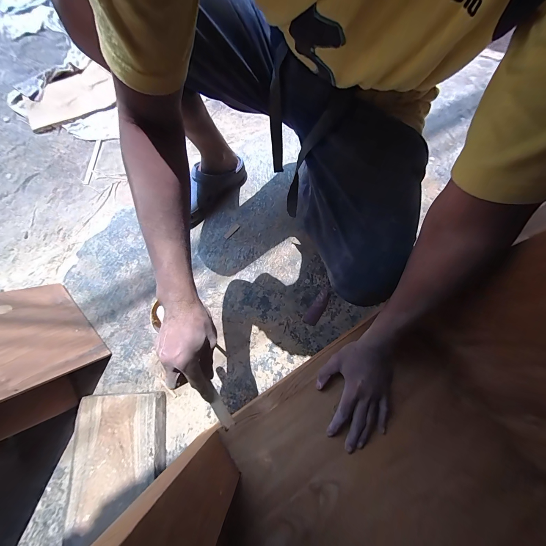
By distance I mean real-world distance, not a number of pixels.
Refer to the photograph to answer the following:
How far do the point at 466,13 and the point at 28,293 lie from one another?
0.86 meters

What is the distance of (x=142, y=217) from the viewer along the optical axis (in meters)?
0.34

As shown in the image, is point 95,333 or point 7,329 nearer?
point 7,329

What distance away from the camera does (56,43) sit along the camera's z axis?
107.0 cm

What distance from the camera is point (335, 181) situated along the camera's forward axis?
1.359ft

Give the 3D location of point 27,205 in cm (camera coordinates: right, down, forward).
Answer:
(-84.7, -23.5, 87.7)

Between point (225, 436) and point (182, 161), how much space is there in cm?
45.6

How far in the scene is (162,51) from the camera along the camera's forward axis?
243 mm

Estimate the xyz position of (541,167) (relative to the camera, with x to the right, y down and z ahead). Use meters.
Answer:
(0.204, -0.080, 0.193)

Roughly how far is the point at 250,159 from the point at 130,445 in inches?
31.68

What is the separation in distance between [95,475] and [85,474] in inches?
0.87

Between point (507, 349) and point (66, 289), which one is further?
point (66, 289)

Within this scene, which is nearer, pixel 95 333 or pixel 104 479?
pixel 104 479

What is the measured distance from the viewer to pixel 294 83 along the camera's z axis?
1.352 ft

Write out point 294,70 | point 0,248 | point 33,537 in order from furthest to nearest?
point 0,248 > point 33,537 > point 294,70

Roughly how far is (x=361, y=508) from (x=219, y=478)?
24.6 cm

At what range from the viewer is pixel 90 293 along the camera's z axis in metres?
0.66

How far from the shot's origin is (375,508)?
41.4 centimetres

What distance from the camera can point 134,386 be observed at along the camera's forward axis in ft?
1.98

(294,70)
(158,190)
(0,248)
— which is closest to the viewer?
(158,190)

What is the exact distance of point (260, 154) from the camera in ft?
2.62

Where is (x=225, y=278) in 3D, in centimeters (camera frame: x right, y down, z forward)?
(-12.6, 1.4, 67.4)

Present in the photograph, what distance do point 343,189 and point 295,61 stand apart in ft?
0.66
